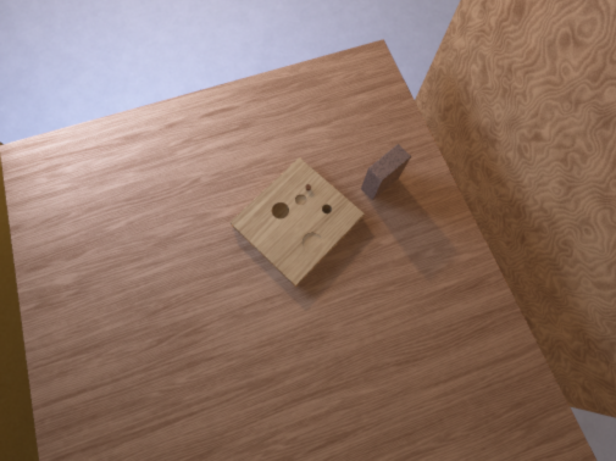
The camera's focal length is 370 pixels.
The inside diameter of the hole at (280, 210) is 33 millimetres.
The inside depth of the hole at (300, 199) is 6 millimetres.
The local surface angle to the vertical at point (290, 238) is 90 degrees.
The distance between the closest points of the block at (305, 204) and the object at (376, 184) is 39 millimetres.
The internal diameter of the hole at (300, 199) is 22 millimetres.
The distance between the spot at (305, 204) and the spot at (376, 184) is 135 millimetres.
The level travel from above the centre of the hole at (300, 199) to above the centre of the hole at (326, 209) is 52 millimetres.
